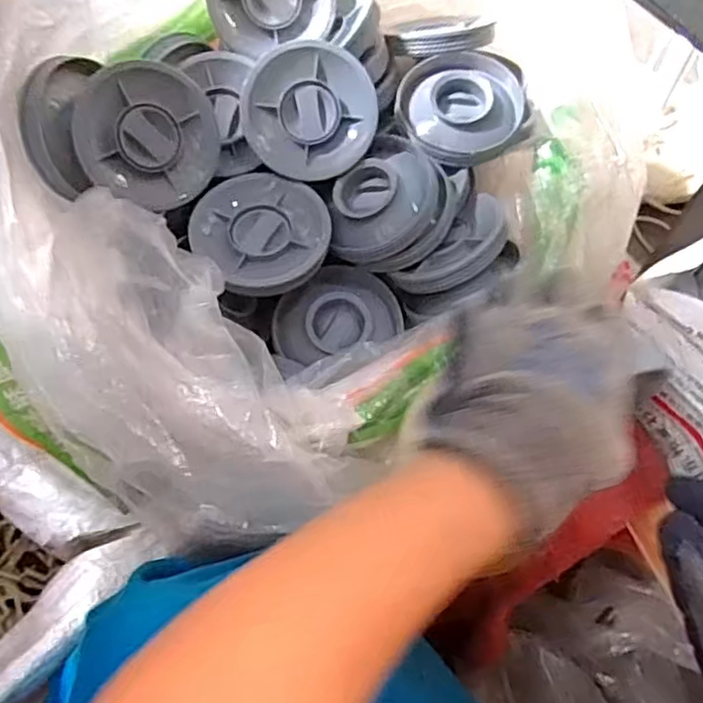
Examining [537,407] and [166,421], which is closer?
[537,407]

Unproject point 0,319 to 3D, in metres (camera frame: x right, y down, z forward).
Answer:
(-0.307, -0.028, 0.579)

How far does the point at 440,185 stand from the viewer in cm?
69.5

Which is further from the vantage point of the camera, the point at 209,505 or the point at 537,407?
the point at 209,505

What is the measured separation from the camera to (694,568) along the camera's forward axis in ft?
1.290

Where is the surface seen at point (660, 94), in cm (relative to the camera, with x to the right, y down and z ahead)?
(60.4, -50.1, 129.2)

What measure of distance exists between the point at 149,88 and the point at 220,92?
10.3cm

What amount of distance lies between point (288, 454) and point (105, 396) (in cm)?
14.9

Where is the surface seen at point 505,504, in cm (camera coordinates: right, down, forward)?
(6.2, 6.2, 26.7)

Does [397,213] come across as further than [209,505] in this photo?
Yes

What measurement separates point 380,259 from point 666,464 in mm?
339

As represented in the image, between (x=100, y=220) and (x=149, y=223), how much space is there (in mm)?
50

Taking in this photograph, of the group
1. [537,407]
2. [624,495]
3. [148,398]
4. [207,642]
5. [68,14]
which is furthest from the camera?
[68,14]

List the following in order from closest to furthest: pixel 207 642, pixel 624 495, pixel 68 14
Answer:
pixel 207 642, pixel 624 495, pixel 68 14

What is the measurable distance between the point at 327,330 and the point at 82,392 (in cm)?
28.2

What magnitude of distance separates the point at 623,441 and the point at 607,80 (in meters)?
1.252

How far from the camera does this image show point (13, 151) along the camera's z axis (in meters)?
0.612

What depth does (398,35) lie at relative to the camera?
783 millimetres

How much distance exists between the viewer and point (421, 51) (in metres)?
0.759

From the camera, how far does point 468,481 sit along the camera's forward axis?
0.893ft

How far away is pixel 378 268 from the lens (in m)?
0.708

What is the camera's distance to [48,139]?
620 millimetres

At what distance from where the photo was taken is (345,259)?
69.7cm
